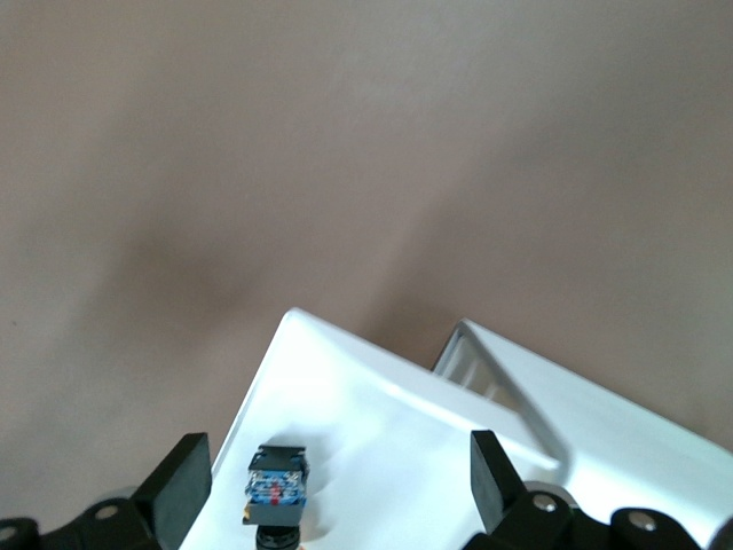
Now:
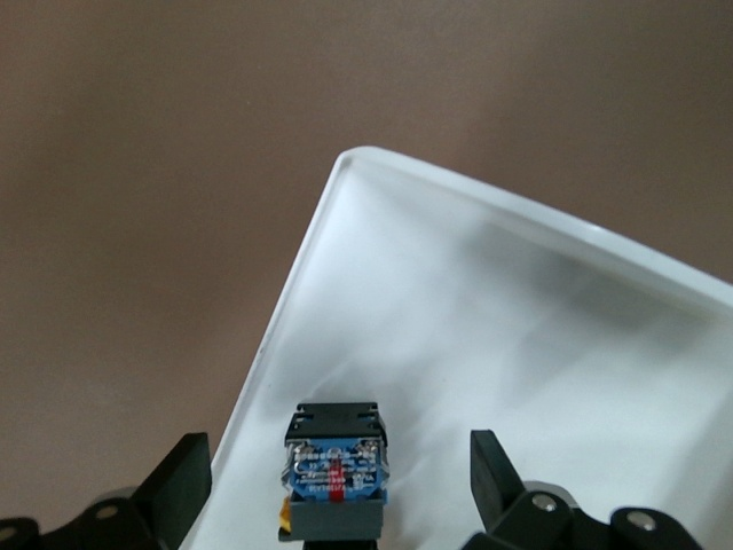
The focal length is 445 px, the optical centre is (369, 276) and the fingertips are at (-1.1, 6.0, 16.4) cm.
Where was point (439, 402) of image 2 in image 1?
[342, 449]
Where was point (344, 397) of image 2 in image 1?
[286, 442]
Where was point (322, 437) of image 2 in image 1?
[268, 469]
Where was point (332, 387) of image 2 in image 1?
[280, 436]
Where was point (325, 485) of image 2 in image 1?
[268, 495]
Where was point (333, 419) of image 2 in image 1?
[276, 459]
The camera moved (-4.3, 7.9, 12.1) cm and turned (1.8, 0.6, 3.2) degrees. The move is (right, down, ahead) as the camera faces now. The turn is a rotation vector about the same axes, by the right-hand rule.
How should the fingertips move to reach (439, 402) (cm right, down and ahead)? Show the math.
In image 1: (342, 449)
Lens distortion: small
Without the rotation = (342, 449) rotated by (-1.8, -0.6, -3.2) degrees = (347, 467)
Parallax in x = 347 - 439 = -92 px
Pixels from centre = 347 - 369 = -22 px
Depth = (focal length * move right - pixels from centre * move ahead) / parallax = (445 * (-4.3) - (-22) * 12.1) / (-92) = (-1913.5 - (-266.2)) / (-92) = -1647.3 / (-92) = 17.9 cm
Right of the camera = (x - centre x) * depth / focal length = (439 - 369) * 17.9 / 445 = 2.8 cm
Down from the camera = (y - centre y) * depth / focal length = (402 - 276) * 17.9 / 445 = 5.1 cm
From the fingertips = (right, down, depth) - fingertips = (2.8, 5.1, 17.9) - (-1.1, 6.0, 16.4) = (3.9, -0.9, 1.5) cm
If I closed now, would that point be between the fingertips? maybe
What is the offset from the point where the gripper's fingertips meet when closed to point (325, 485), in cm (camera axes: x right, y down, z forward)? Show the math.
In image 1: (268, 495)
Lens distortion: small
Without the rotation = (268, 495) rotated by (-1.8, -0.6, -3.2) degrees = (274, 519)
Parallax in x = 274 - 325 = -51 px
Pixels from centre = 274 - 369 = -95 px
Depth = (focal length * move right - pixels from centre * move ahead) / parallax = (445 * (-4.3) - (-95) * 12.1) / (-51) = (-1913.5 - (-1149.5)) / (-51) = -764 / (-51) = 15.0 cm
Right of the camera = (x - centre x) * depth / focal length = (325 - 369) * 15.0 / 445 = -1.5 cm
Down from the camera = (y - centre y) * depth / focal length = (485 - 276) * 15.0 / 445 = 7.0 cm
From the fingertips = (right, down, depth) - fingertips = (-1.5, 7.0, 15.0) - (-1.1, 6.0, 16.4) = (-0.4, 1.0, -1.4) cm
If I closed now, would that point be between the fingertips? yes
